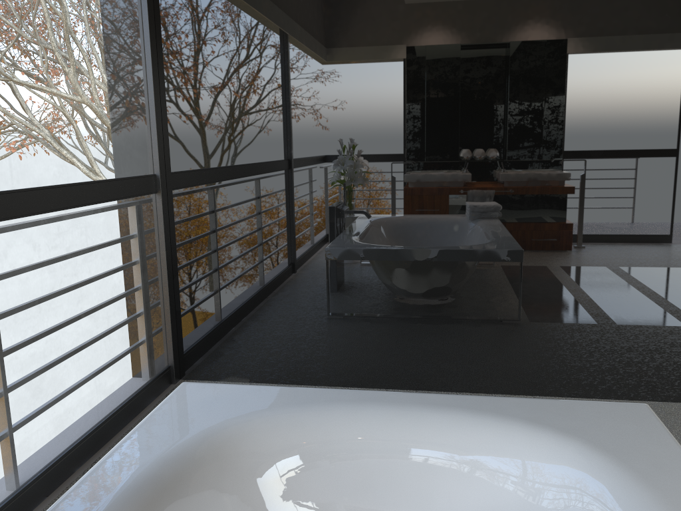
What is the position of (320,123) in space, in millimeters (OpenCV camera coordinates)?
(-95, -591, 2762)

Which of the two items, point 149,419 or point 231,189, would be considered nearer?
point 149,419

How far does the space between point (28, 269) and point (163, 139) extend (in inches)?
103

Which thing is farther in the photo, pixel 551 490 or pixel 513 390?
pixel 513 390

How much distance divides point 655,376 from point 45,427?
3173mm

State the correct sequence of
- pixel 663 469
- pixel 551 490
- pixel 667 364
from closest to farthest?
1. pixel 663 469
2. pixel 551 490
3. pixel 667 364

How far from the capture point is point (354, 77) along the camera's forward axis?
270cm

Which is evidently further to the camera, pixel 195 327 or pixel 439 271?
pixel 195 327

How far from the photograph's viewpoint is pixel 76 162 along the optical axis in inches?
496

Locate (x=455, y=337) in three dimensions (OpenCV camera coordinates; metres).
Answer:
(0.55, 0.42, 2.84)

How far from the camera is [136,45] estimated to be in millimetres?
6327

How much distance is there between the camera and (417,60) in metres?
2.64

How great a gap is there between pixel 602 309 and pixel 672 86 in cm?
101

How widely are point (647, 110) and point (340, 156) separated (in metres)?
1.35

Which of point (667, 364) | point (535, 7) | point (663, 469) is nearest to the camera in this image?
point (663, 469)

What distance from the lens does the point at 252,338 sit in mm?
3009

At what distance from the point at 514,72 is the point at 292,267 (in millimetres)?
1356

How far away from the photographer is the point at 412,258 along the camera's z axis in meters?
2.80

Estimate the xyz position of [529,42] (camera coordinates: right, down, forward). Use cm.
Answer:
(82, -90, 256)

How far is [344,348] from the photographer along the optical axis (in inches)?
116

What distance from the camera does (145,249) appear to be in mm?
6369

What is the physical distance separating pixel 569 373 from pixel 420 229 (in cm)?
98

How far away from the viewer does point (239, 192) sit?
2883 mm
